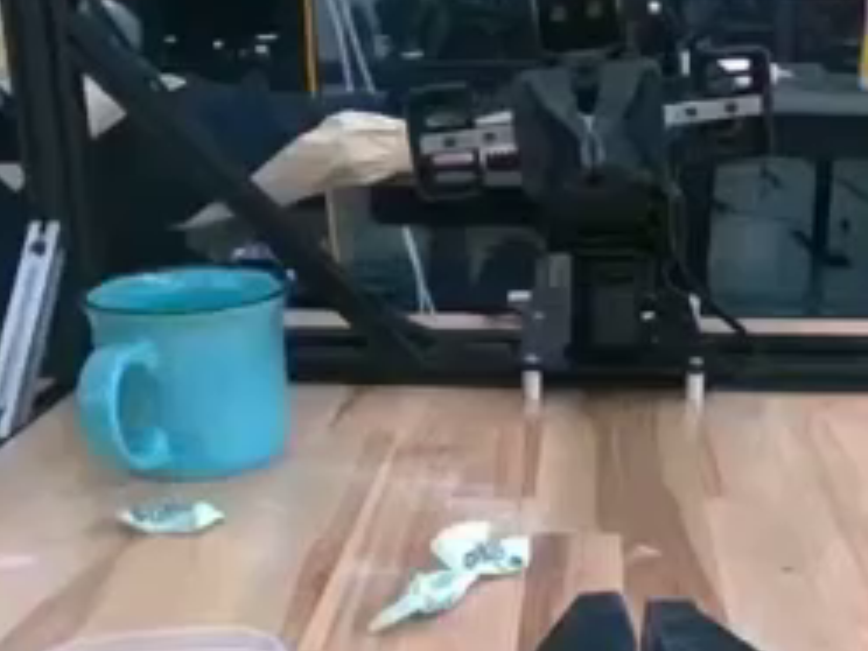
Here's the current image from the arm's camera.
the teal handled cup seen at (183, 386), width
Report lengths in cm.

10.8

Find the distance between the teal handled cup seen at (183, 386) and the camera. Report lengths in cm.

59.3

